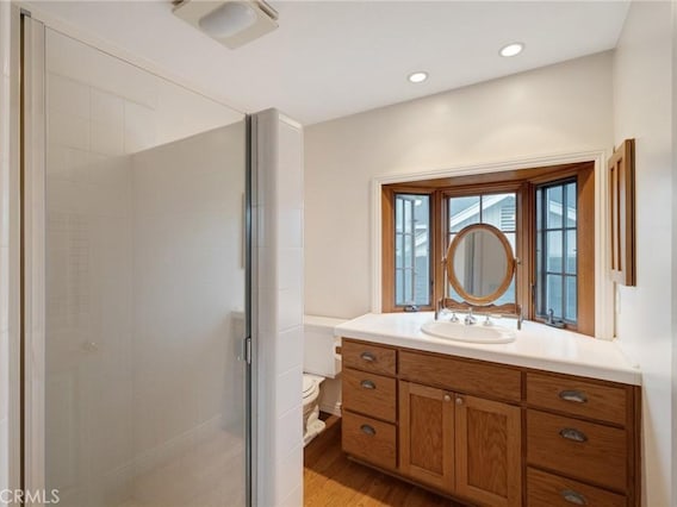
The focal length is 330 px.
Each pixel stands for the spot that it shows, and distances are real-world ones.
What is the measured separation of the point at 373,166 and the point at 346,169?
0.23m

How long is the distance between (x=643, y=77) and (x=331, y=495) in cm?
235

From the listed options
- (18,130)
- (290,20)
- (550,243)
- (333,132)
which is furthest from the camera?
(333,132)

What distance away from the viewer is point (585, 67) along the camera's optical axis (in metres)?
1.85

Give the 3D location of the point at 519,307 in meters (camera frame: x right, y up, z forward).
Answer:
(1.17, -0.35, 2.21)

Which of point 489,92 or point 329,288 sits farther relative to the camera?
point 329,288

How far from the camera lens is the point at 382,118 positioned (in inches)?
97.4

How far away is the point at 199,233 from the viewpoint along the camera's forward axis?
114cm

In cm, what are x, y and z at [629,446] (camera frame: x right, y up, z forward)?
(115, -77, 137)

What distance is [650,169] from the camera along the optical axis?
1.15 meters

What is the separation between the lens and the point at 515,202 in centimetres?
229

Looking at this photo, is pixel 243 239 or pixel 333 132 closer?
pixel 243 239

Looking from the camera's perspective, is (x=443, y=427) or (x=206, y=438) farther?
(x=443, y=427)

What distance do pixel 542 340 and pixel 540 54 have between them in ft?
5.01

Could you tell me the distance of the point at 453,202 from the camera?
2.50m

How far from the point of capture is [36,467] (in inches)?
29.7

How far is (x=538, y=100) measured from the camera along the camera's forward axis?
1.97 meters

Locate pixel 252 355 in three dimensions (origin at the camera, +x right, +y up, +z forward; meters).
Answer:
(-0.32, -0.38, 1.22)

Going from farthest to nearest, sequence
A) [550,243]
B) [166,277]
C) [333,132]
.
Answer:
1. [333,132]
2. [550,243]
3. [166,277]

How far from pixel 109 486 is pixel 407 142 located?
7.69 ft

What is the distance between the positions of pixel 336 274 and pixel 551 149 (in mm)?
1603

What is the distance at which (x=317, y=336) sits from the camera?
2445 millimetres

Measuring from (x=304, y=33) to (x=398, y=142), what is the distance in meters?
1.02
